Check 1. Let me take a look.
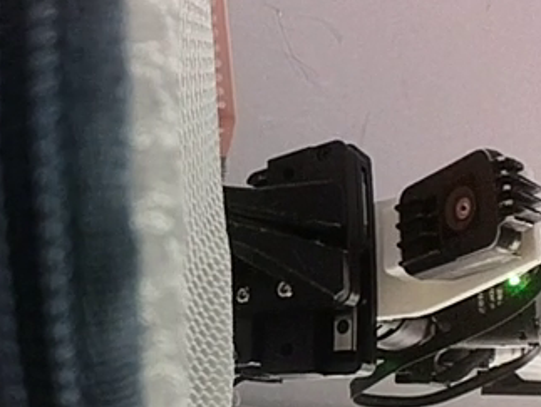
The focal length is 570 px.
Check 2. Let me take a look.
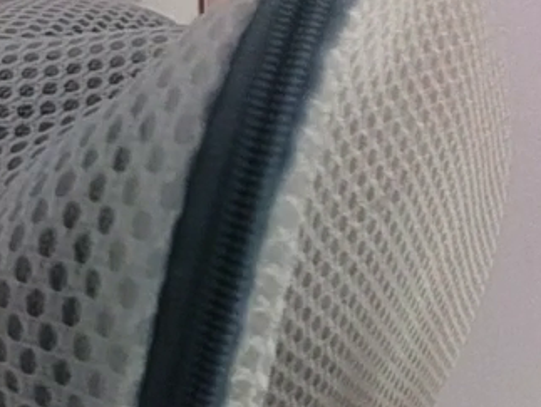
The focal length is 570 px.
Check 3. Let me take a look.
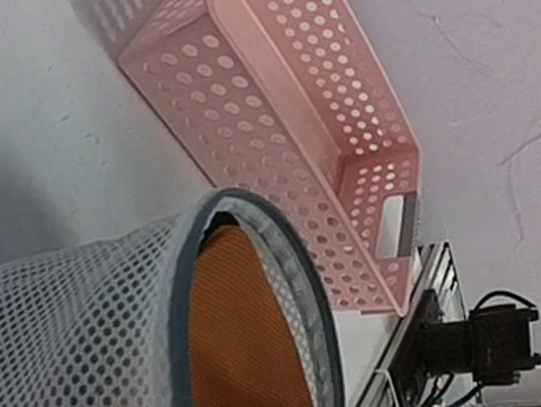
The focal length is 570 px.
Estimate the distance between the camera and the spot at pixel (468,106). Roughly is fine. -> Its depth is about 28 inches.
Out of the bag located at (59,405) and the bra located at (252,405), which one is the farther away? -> The bra sits farther back.
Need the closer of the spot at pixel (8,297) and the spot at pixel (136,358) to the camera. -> Looks like the spot at pixel (136,358).
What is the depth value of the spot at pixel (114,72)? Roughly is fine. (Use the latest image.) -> Close to 13 inches.
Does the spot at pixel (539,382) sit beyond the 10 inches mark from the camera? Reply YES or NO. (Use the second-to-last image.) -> YES
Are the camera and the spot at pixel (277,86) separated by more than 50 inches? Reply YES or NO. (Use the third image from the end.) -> NO
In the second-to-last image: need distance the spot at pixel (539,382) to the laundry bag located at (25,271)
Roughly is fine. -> 31 inches or so.
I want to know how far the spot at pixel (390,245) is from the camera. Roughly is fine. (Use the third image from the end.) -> Roughly 9 inches.
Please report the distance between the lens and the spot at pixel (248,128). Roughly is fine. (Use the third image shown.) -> About 14 inches.
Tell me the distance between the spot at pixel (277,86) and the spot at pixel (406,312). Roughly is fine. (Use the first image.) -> My estimate is 21 inches.
